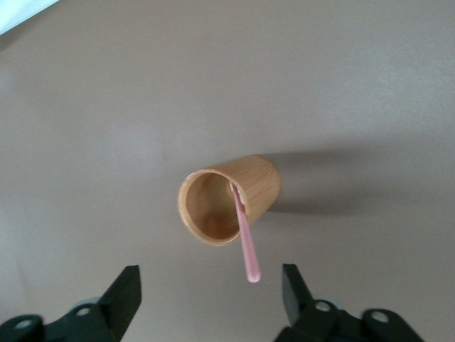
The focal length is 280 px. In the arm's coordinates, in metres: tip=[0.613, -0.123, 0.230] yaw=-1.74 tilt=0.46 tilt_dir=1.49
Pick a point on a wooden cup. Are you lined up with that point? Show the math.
Wooden cup: pixel (206, 197)
Where the gripper would land: (295, 191)
Offset right in the image ≈ -0.095 m
Offset up in the image ≈ 0.000 m
Image right, in the arm's axes = (cos(yaw), sin(yaw)) = (cos(-1.74), sin(-1.74)) = (-0.168, -0.986)
Image up, in the arm's axes = (-sin(yaw), cos(yaw)) = (0.986, -0.168)
Move = offset right × image right + offset up × image up = -0.095 × (-0.168, -0.986) + 0.000 × (0.986, -0.168) = (0.016, 0.094) m
New position = tip + move = (0.613, -0.123) + (0.016, 0.094) = (0.629, -0.029) m
Length of the move = √(0.016² + 0.094²) = 0.095 m
Lined up (within 0.02 m)? 0.095 ≥ 0.02, so no
